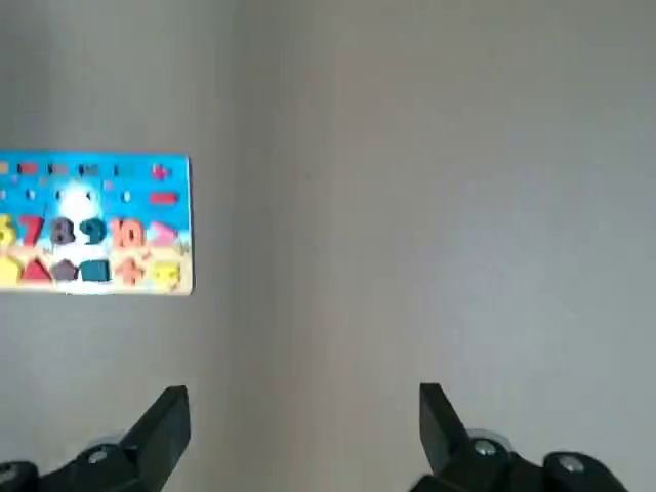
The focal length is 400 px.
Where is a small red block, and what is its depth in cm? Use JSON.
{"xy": [160, 197], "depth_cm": 49.9}
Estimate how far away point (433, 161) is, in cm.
49.2
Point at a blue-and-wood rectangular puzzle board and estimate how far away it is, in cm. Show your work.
Pixel: (96, 222)
Edges: (96, 293), (97, 152)
Apparent span = sqrt((97 - 96)**2 + (293 - 152)**2) = 141 px
Physical span ~ 18.3 cm
Distance from the camera = focal length * physical span / apparent span = 400 * 18.3 / 141 = 51.9 cm
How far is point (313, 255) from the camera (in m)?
0.515
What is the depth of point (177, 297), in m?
0.524
